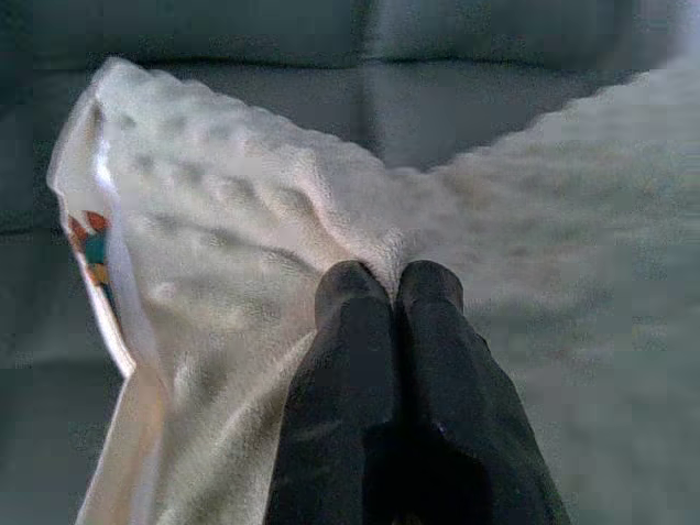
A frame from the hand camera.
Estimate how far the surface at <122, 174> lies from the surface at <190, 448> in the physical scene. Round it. The estimated distance from the surface at <122, 174> to the surface at <190, 448> is 10 cm.
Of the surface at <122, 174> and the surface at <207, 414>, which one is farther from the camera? In this photo, of the surface at <207, 414> and the surface at <122, 174>, the more distant one is the surface at <122, 174>.
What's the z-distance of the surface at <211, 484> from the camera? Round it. From the look of it, the surface at <211, 484> is 9 cm from the camera.
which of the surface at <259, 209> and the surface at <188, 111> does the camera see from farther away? As for the surface at <259, 209> and the surface at <188, 111>, the farther away is the surface at <188, 111>.
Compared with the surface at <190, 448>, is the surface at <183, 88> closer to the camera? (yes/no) No.
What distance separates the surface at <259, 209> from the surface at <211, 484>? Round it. distance from the surface at <259, 209> to the surface at <211, 484> is roughly 7 cm
